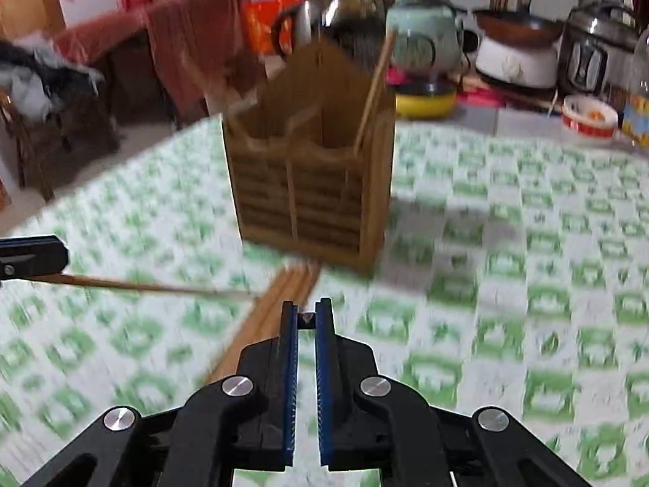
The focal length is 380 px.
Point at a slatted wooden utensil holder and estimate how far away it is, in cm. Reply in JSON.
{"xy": [308, 156], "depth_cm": 31.0}
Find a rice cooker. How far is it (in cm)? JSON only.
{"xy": [599, 42], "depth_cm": 62.3}
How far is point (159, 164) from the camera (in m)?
0.596
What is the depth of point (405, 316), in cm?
29.9
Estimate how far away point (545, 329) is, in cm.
26.1
